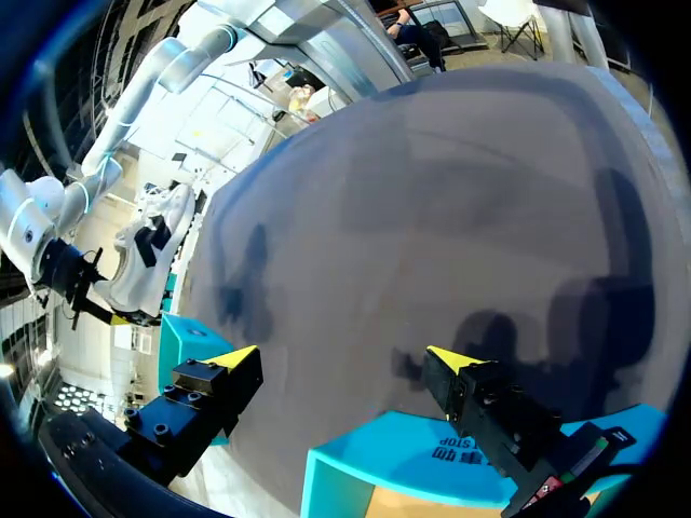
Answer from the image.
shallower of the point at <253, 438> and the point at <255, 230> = The point at <253, 438>.
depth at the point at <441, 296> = 0.25 m.
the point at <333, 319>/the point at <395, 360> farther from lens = The point at <333, 319>.
